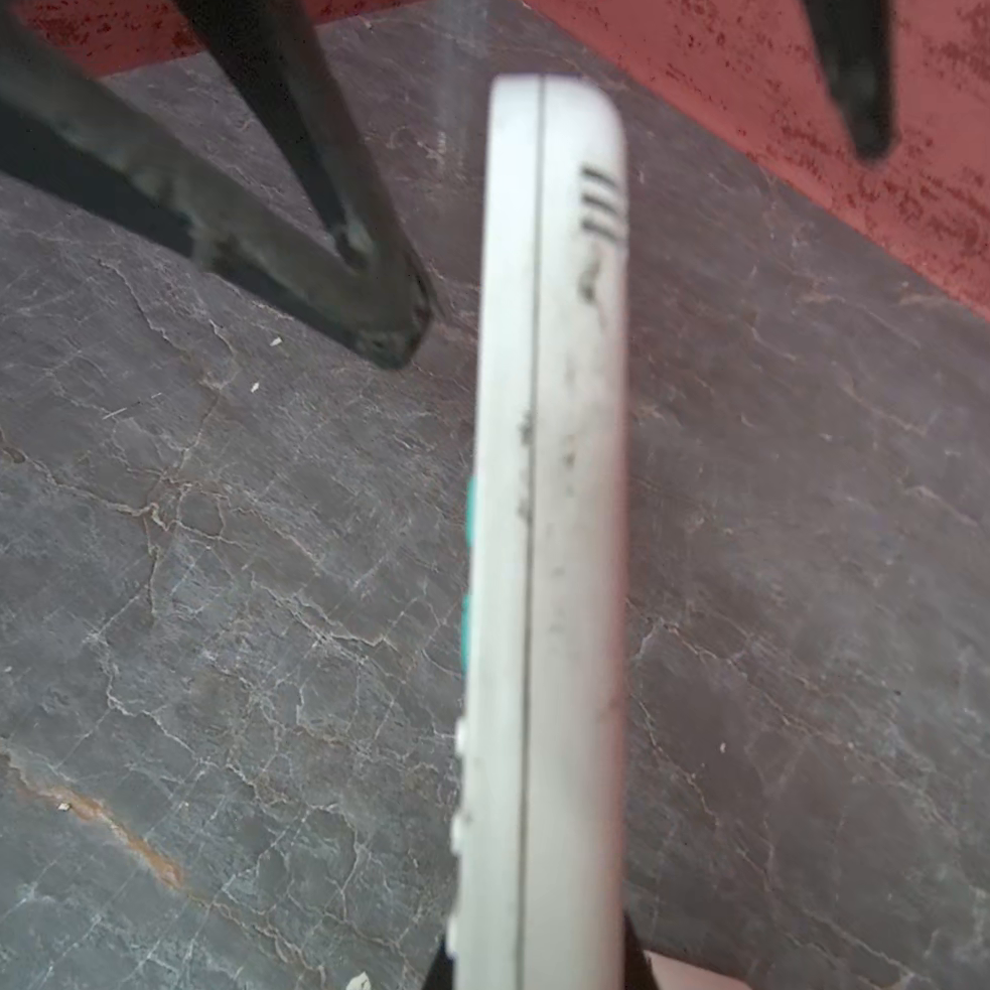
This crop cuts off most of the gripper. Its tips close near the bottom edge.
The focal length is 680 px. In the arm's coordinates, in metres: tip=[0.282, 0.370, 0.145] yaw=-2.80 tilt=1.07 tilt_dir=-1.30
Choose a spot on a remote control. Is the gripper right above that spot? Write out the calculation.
Remote control: pixel (550, 508)
Where the gripper would land: (514, 959)
Gap right in the picture ≈ -0.004 m
Gap up in the picture ≈ 0.030 m
Picture right, in the arm's axes = (cos(yaw), sin(yaw)) = (cos(-2.80), sin(-2.80)) = (-0.942, -0.335)
Picture up, in the arm's axes = (-sin(yaw), cos(yaw)) = (0.335, -0.942)
Move = gap right * picture right + gap up * picture up = -0.004 * (-0.942, -0.335) + 0.030 * (0.335, -0.942) = (0.014, -0.027) m
Goal = tip + move = (0.282, 0.370) + (0.014, -0.027) = (0.296, 0.343) m
Distance to move = sqrt(0.014^2 + (-0.027)^2) = 0.030 m
Lined up (within 0.02 m)? 0.030 >= 0.02, so no
